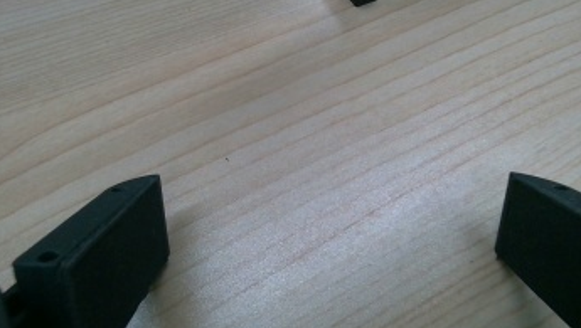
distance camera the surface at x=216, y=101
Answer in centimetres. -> 14.8 centimetres
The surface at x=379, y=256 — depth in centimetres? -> 11.9 centimetres
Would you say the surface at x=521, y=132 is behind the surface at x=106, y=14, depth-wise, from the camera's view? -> no
